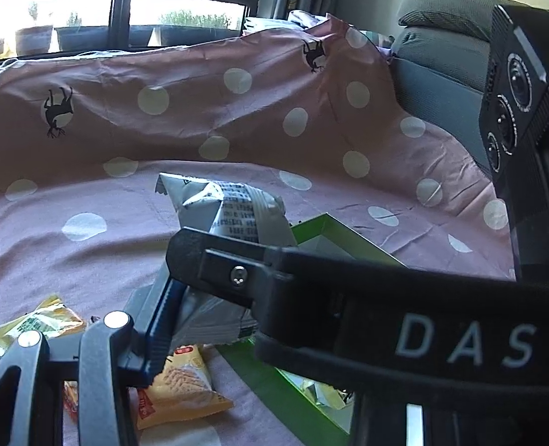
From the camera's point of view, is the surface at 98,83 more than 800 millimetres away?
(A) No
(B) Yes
(A) No
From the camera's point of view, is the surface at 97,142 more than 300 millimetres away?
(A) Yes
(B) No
(A) Yes
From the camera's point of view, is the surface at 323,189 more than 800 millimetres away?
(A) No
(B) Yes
(A) No
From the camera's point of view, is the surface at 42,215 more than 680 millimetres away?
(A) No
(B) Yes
(A) No
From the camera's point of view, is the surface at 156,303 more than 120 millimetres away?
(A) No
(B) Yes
(A) No
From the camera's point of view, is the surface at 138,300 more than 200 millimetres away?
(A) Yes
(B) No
(B) No
